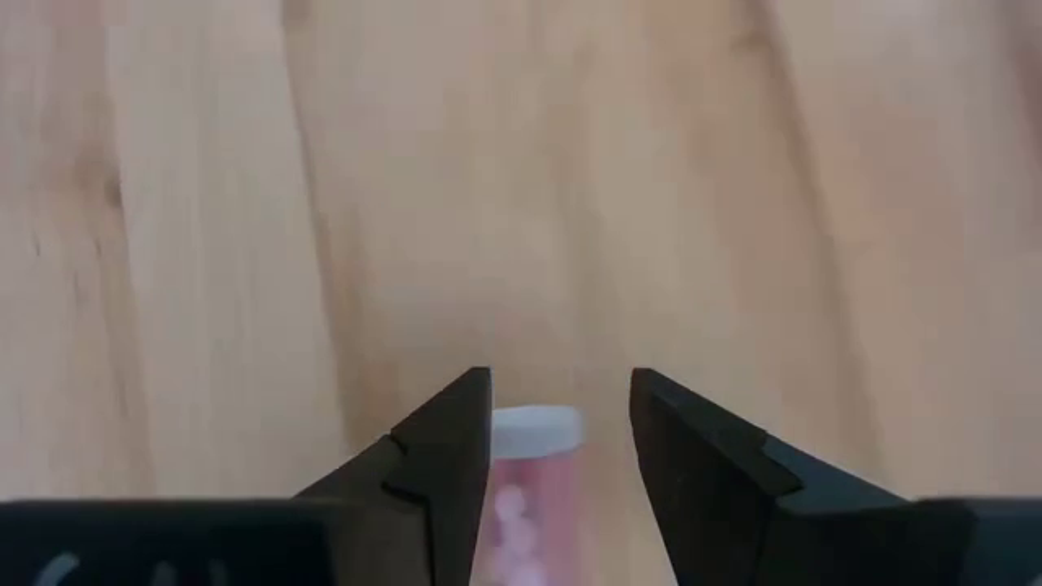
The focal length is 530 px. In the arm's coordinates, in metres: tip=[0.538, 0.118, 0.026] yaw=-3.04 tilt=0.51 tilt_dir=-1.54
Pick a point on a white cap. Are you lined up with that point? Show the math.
White cap: at (538, 430)
Spot straight below the gripper: (557, 383)
Error right in the picture ≈ -0.005 m
Error up in the picture ≈ -0.012 m
Picture right, in the arm's axes = (cos(yaw), sin(yaw)) = (cos(-3.04), sin(-3.04)) = (-0.995, -0.101)
Picture up, in the arm's axes = (-sin(yaw), cos(yaw)) = (0.101, -0.995)
Move = error right · picture right + error up · picture up = -0.005 · (-0.995, -0.101) + (-0.012) · (0.101, -0.995) = (0.004, 0.012) m
Target = tip + move = (0.538, 0.118) + (0.004, 0.012) = (0.542, 0.130) m
Distance to move = √(0.004² + 0.012²) = 0.013 m
Lined up (within 0.02 m)? 0.013 < 0.02, so yes
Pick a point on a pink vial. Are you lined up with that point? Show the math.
Pink vial: at (529, 520)
Spot straight below the gripper: (557, 383)
Error right in the picture ≈ -0.006 m
Error up in the picture ≈ -0.034 m
Picture right, in the arm's axes = (cos(yaw), sin(yaw)) = (cos(-3.04), sin(-3.04)) = (-0.995, -0.101)
Picture up, in the arm's axes = (-sin(yaw), cos(yaw)) = (0.101, -0.995)
Move = error right · picture right + error up · picture up = -0.006 · (-0.995, -0.101) + (-0.034) · (0.101, -0.995) = (0.003, 0.034) m
Target = tip + move = (0.538, 0.118) + (0.003, 0.034) = (0.541, 0.152) m
Distance to move = √(0.003² + 0.034²) = 0.034 m
Lined up (within 0.02 m)? 0.034 ≥ 0.02, so no
